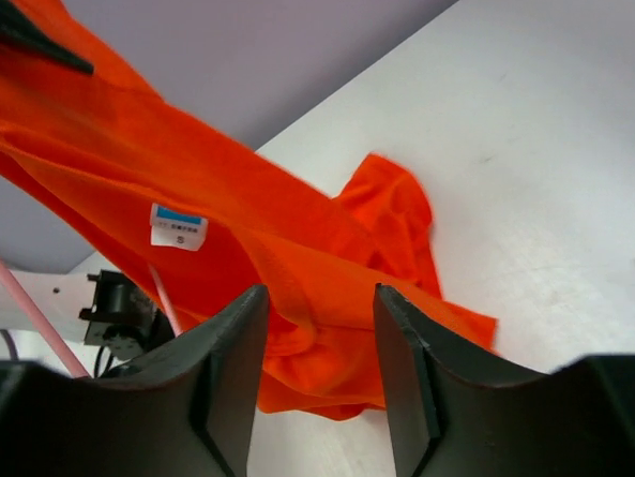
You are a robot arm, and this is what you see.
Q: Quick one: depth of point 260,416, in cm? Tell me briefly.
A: From the lens, point 260,416 is about 47.4 centimeters away.
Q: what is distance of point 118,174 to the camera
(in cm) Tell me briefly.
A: Looking through the camera, point 118,174 is about 19.8 centimeters away.
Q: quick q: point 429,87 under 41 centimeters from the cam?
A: No
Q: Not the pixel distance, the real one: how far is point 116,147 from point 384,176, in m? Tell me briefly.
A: The direct distance between point 116,147 and point 384,176 works out to 0.381 meters.
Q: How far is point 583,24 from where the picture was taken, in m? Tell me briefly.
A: Point 583,24 lies at roughly 0.529 meters from the camera.
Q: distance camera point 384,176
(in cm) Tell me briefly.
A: Point 384,176 appears at a camera distance of 54.2 centimeters.
